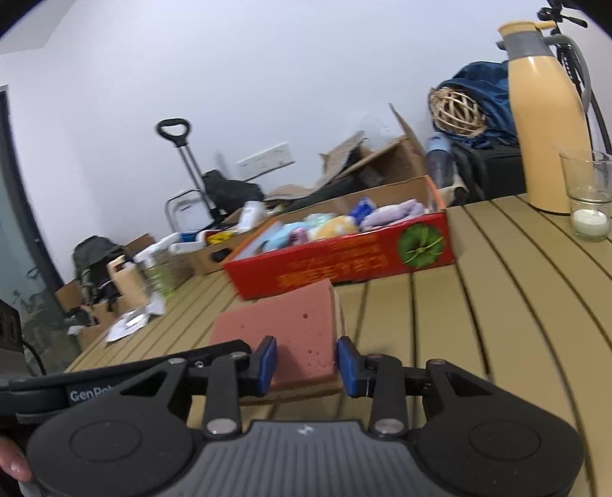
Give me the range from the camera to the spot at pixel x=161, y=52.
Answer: The camera is 37.2 inches from the spot at pixel x=161, y=52.
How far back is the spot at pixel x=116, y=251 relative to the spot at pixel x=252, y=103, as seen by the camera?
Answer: I'd say 15.6 inches.
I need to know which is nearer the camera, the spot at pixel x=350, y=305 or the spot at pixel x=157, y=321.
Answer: Looks like the spot at pixel x=350, y=305.
